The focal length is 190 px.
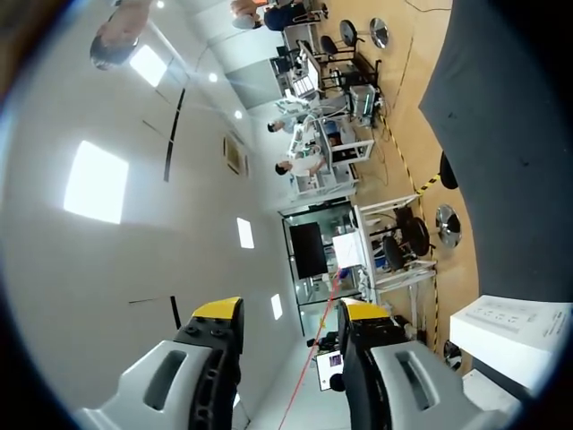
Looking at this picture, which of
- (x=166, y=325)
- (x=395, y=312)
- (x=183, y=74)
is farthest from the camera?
(x=395, y=312)

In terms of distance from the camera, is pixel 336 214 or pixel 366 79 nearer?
pixel 366 79

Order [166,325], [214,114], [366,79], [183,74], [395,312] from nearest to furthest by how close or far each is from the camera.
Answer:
1. [166,325]
2. [366,79]
3. [183,74]
4. [395,312]
5. [214,114]

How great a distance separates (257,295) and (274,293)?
1.002 meters

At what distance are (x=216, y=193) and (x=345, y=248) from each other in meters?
2.171

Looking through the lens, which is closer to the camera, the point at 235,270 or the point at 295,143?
the point at 295,143

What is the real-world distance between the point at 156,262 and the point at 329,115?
2768 millimetres

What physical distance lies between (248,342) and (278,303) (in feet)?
6.516

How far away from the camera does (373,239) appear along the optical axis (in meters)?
3.330

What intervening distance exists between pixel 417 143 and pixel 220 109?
12.769 ft

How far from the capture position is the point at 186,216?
2.091m

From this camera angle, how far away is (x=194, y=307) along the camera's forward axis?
5.897ft

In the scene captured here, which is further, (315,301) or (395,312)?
(315,301)

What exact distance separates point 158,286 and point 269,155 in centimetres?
453.5

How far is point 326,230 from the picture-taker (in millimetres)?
5896

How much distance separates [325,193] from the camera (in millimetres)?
4860

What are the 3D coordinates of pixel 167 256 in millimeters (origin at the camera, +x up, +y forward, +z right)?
(-388, 1626, -1274)

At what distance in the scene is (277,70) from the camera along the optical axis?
406.8cm

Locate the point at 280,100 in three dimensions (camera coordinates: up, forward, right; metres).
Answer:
(2.009, 2.761, -0.178)

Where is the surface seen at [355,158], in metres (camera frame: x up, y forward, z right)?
(1.068, 3.061, 1.135)

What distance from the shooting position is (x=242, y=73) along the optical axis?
3976 millimetres

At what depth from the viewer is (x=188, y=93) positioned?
232.7 centimetres

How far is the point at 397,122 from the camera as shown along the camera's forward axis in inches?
63.69
